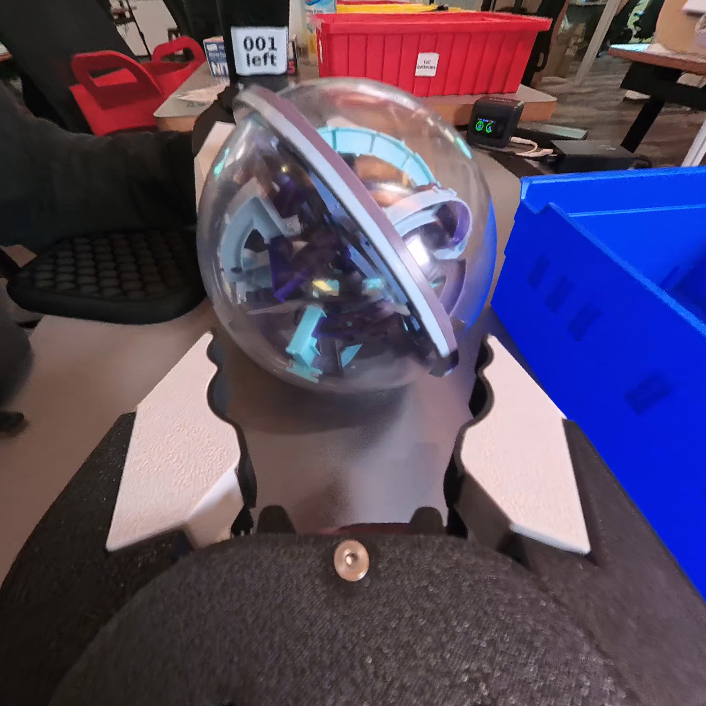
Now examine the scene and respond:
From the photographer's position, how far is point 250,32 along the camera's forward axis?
204 mm

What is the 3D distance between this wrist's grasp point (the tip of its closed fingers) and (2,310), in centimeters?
27.1

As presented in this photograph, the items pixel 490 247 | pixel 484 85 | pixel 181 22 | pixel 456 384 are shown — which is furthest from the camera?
pixel 181 22

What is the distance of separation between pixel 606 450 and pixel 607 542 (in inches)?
5.61

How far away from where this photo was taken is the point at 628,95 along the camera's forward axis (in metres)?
3.593

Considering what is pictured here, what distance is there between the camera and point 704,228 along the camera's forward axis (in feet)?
0.775

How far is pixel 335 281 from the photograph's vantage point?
10.8 centimetres

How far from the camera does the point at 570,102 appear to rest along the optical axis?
3.591 m

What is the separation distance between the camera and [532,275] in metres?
0.198

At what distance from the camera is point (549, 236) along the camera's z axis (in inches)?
6.94

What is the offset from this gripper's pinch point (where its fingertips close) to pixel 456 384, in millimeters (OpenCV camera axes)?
(75, 37, 61)

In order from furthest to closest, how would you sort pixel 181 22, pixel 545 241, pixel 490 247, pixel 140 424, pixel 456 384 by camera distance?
pixel 181 22 → pixel 456 384 → pixel 545 241 → pixel 490 247 → pixel 140 424

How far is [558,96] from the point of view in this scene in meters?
3.720

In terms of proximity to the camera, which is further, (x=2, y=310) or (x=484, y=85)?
(x=484, y=85)

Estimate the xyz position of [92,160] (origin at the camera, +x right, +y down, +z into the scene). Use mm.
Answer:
(-250, -184, 284)

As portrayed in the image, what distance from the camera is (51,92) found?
0.734 meters

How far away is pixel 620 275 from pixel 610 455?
95 mm

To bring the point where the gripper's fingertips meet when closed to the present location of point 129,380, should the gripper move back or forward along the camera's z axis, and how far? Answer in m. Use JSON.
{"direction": "forward", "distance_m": 0.064}

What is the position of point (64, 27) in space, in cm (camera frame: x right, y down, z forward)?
(-77.3, -87.1, 79.3)

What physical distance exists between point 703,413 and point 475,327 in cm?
14.8

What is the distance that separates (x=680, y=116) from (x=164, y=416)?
203.29 inches

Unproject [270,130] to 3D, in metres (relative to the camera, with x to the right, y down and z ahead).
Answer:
(-0.029, -0.078, 0.103)

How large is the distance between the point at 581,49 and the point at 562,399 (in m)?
6.742

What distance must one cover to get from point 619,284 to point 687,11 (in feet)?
1.188

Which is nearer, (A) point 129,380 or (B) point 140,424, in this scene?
(B) point 140,424

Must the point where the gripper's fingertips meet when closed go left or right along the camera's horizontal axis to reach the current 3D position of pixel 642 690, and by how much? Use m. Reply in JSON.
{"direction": "right", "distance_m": 0.039}

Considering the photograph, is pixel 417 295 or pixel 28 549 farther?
pixel 417 295
